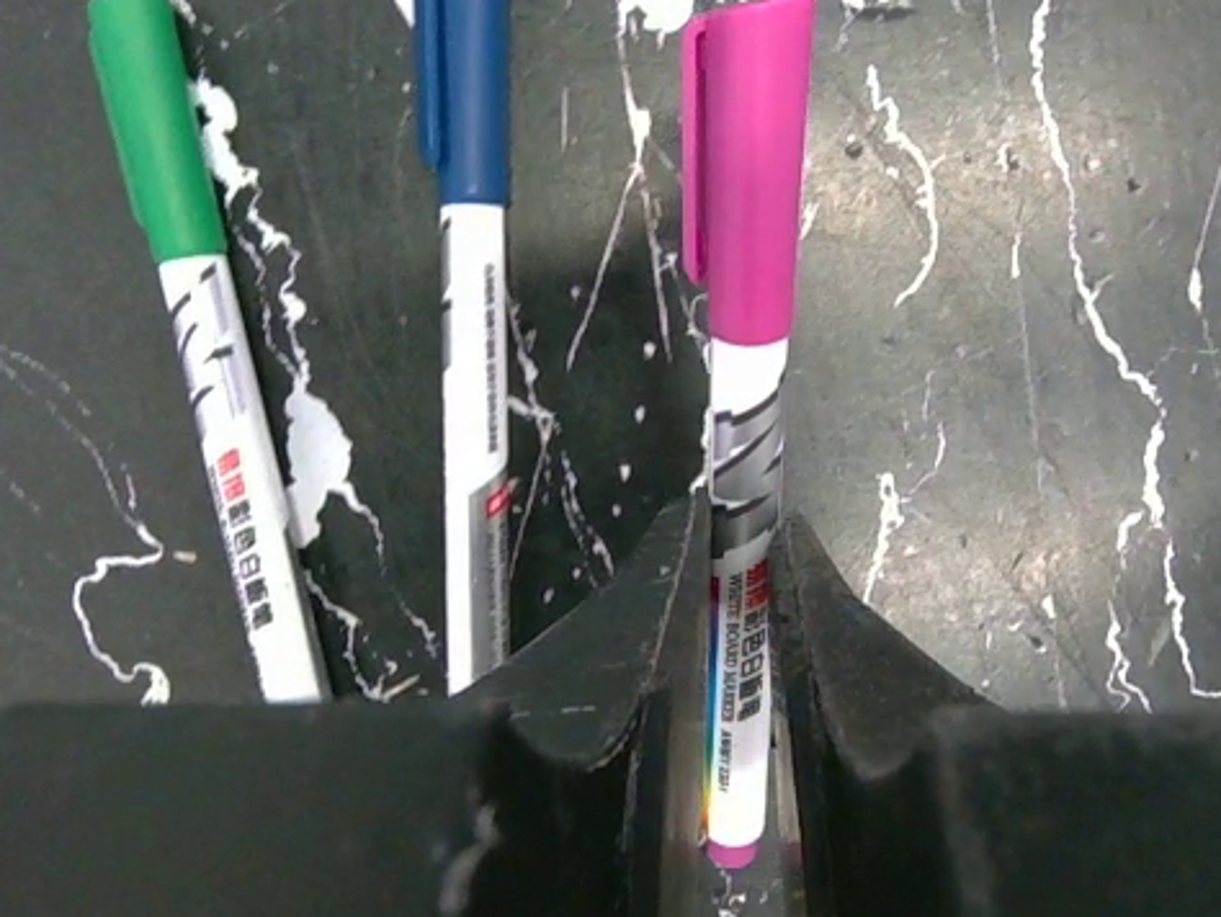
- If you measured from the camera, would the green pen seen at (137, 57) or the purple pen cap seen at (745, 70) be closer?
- the purple pen cap
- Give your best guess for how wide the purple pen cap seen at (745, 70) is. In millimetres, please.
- About 14 millimetres across.
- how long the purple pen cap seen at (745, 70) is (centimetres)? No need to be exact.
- I'd say 4 centimetres.
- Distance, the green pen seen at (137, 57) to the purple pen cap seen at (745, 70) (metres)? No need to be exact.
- Best guess: 0.10 metres.
